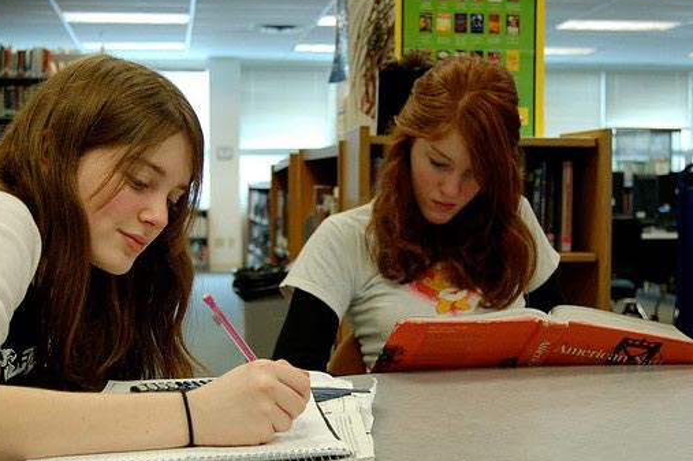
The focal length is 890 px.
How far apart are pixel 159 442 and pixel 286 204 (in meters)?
3.11

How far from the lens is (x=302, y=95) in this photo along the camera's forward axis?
447 inches

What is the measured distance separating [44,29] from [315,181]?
674cm

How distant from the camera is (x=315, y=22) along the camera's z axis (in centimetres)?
859

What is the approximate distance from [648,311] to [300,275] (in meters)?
5.88

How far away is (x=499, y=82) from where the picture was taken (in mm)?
1625

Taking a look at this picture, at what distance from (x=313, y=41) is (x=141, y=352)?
883 cm

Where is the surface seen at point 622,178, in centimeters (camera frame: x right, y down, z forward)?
(228, -43, 736)

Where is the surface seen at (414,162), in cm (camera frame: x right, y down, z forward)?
(13, -13, 166)

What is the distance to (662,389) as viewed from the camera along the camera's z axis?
1.13m

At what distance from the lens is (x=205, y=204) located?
36.5 ft

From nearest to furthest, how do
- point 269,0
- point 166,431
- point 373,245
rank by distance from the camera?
point 166,431
point 373,245
point 269,0

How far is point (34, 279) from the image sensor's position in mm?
1007

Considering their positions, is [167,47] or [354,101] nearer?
[354,101]

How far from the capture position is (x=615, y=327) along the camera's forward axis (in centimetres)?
124

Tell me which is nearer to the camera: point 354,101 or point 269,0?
point 354,101

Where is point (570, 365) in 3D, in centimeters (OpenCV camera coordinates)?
(32, 20, 128)

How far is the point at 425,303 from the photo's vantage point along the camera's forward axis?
1591 millimetres

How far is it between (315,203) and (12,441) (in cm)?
244

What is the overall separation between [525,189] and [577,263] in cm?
24

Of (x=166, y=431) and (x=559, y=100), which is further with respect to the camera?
(x=559, y=100)

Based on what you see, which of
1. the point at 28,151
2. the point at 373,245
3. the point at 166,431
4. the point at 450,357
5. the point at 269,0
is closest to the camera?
the point at 166,431

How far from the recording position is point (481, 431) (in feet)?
2.95
